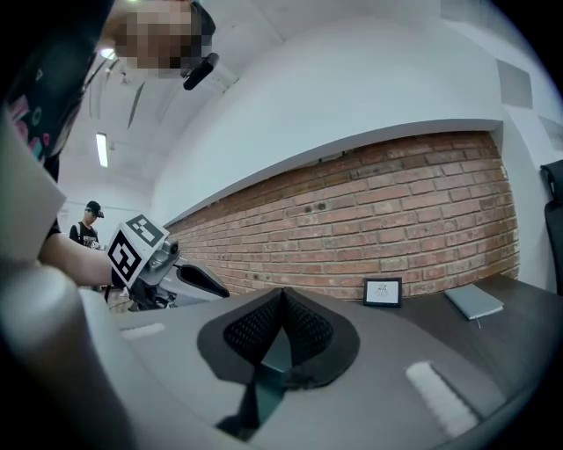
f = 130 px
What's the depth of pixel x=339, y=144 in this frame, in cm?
47.4 centimeters
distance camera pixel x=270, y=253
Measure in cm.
72.9 centimeters
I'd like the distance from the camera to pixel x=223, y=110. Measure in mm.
969 millimeters
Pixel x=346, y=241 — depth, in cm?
53.6 centimeters
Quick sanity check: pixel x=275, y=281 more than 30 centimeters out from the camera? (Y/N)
Y
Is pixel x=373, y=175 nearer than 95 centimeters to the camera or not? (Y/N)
Y
